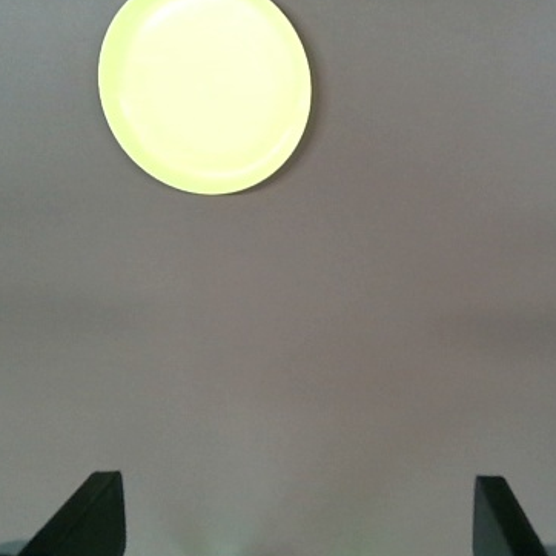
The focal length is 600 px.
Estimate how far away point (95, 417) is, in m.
0.64
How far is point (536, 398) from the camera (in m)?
0.62
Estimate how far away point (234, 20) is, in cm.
50.8
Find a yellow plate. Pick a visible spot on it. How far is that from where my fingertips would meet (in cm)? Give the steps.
Where the fingertips would meet: pixel (305, 490), depth ≈ 16.4 cm
Yellow plate: pixel (203, 60), depth ≈ 52.0 cm
Ahead = object depth - fingertip depth = 52.0 - 16.4 = 35.6 cm
Right of the fingertips ≈ -11.3 cm
Down from the fingertips ≈ -24.7 cm
Total distance = sqrt(ahead^2 + right^2 + down^2) = sqrt(35.6^2 + (-11.3)^2 + (-24.7)^2) = 44.8 cm
